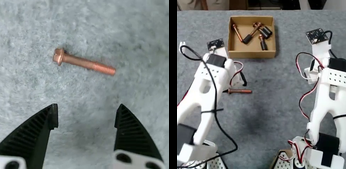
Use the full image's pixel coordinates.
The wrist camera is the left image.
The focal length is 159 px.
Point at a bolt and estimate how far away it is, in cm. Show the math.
Pixel: (84, 63)
Edge pixels: (53, 55), (112, 66)
Apparent size = √((112 - 53)² + (66 - 55)²) = 60 px
Physical size ≈ 6.9 cm
Distance = focal length · physical size / apparent size = 159 · 6.9 / 60 = 18.3 cm
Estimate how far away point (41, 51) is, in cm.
18.2
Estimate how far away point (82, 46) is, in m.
0.181
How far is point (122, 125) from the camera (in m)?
0.099
